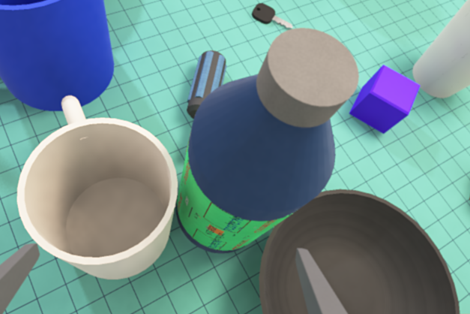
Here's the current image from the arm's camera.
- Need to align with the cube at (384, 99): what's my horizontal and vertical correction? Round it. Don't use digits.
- fifteen centimetres to the right, one centimetre up
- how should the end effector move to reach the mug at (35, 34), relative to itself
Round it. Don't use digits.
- nine centimetres to the left, six centimetres up, twelve centimetres forward
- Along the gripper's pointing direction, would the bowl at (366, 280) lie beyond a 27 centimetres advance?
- no
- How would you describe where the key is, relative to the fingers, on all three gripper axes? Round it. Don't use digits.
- six centimetres to the right, seven centimetres up, twenty-eight centimetres forward
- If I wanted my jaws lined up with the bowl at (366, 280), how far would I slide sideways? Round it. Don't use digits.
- thirteen centimetres to the right
